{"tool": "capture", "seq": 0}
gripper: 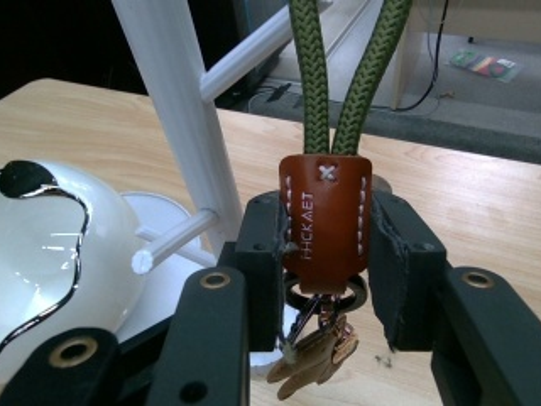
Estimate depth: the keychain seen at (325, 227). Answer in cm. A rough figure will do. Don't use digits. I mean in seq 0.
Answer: nine centimetres
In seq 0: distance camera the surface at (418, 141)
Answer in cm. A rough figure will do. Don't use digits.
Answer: one hundred thirty-three centimetres
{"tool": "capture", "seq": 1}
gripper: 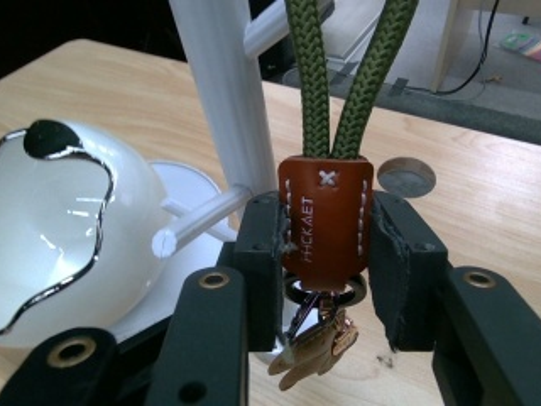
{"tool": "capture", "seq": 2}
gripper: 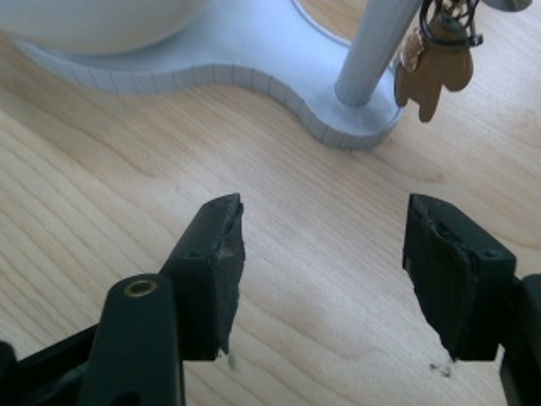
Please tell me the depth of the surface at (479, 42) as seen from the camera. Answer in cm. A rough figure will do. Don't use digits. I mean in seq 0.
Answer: one hundred seventy-four centimetres
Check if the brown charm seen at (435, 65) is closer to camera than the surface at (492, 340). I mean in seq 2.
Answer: no
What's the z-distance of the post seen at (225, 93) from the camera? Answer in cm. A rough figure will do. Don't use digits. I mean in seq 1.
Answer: ten centimetres
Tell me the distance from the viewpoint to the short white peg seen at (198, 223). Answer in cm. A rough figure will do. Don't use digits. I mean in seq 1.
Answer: nine centimetres
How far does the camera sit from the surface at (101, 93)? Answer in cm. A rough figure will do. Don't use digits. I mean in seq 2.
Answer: twenty centimetres
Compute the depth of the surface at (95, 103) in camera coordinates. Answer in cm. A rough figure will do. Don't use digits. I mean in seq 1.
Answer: forty-six centimetres
